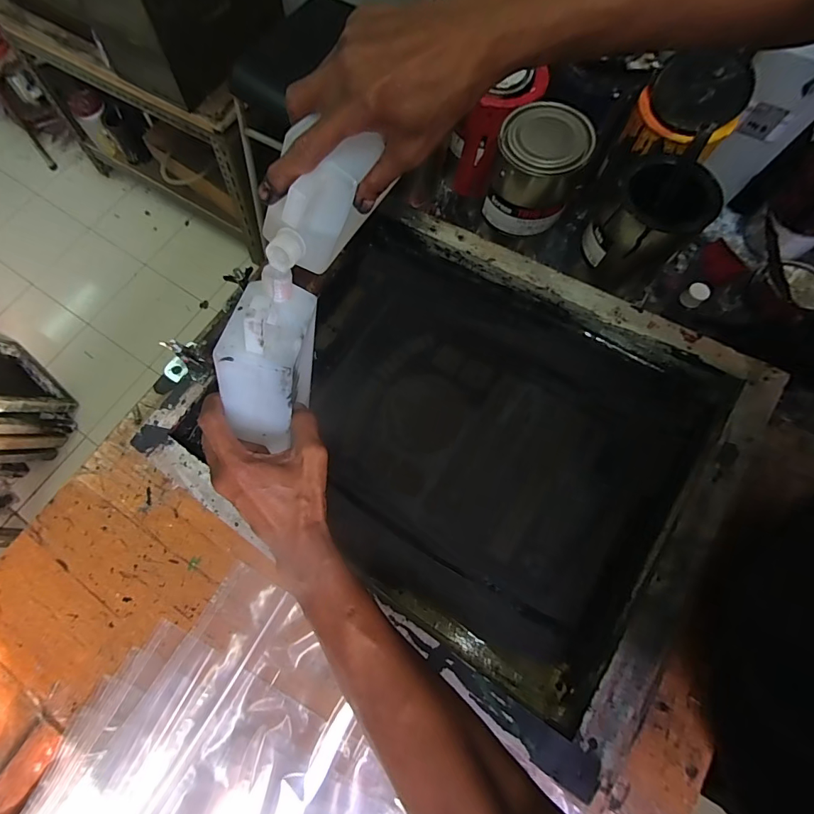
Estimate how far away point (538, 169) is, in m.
0.49
